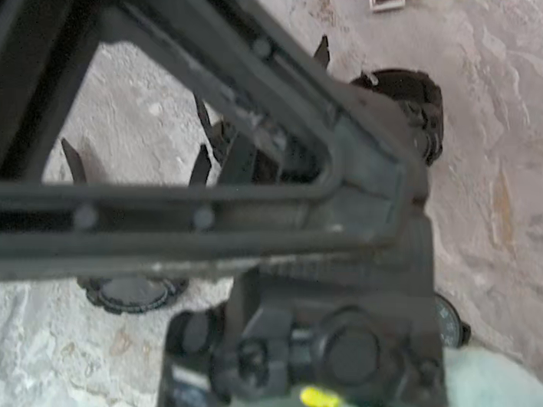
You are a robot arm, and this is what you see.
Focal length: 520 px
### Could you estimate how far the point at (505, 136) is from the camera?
In camera coordinates, the point at (505, 136) has a depth of 33.0 centimetres.

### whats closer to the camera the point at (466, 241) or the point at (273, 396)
Between the point at (466, 241) and the point at (273, 396), the one that comes first in depth is the point at (273, 396).

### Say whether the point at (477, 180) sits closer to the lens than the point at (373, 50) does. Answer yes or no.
yes

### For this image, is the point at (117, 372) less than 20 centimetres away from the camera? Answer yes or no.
no

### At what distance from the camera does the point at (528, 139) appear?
Relative to the camera, the point at (528, 139) sits at a depth of 32.5 centimetres.

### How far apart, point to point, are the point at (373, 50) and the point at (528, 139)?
From the point at (373, 50) to the point at (528, 139) it is 13.3 centimetres.

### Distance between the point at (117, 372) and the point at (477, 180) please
Taking depth into account, the point at (117, 372) and the point at (477, 180) are 24.9 centimetres apart.

